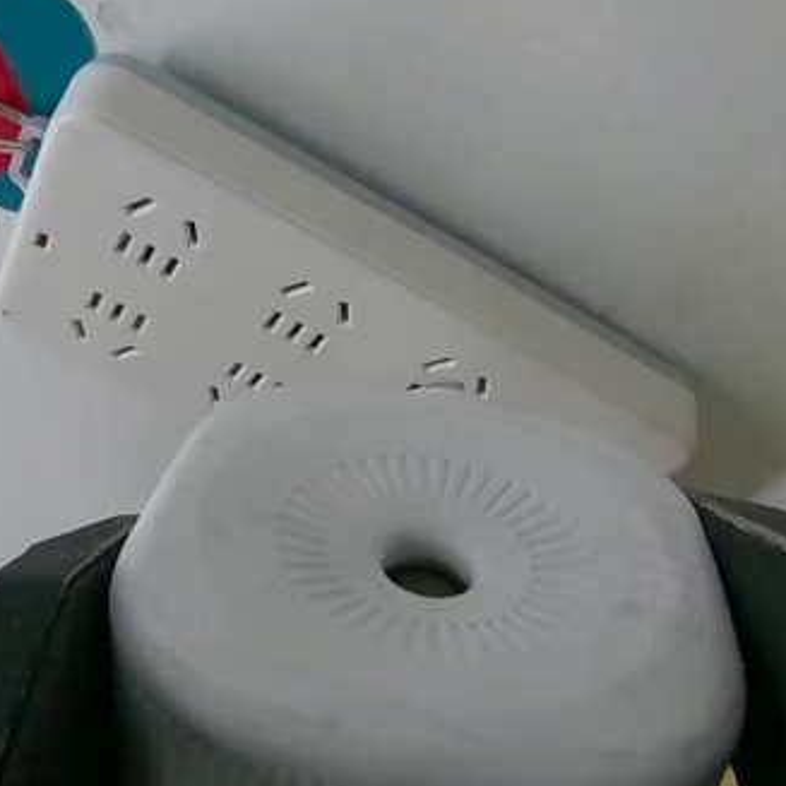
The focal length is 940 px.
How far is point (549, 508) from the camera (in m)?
0.094
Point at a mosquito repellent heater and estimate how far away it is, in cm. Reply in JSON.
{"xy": [429, 667], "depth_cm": 7.4}
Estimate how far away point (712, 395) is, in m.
0.253
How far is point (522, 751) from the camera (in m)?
0.068
